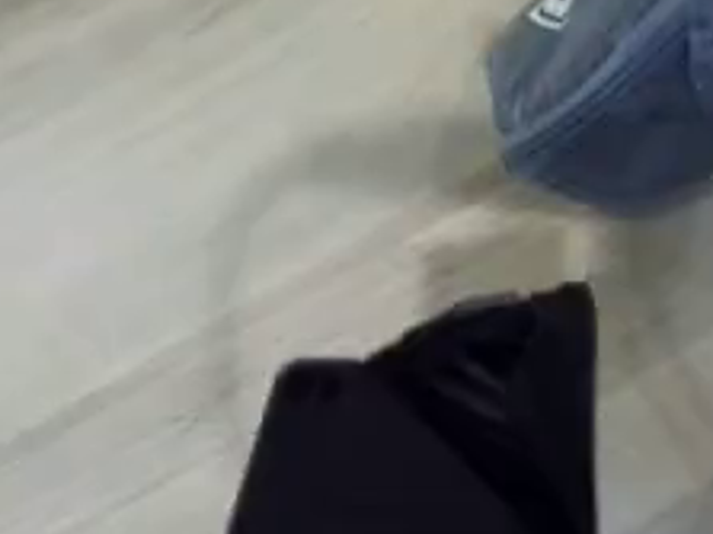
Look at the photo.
Q: I'd like the distance from the camera to the point at [669, 350]. Report lengths in meters. Return JSON.
A: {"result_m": 0.40}
Q: In this picture, how far from the camera is the point at [279, 311], in meters? Return JSON.
A: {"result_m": 0.42}
Q: What distance separates the point at [260, 52] from the point at [148, 183], in meters? Return JSON.
A: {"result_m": 0.06}
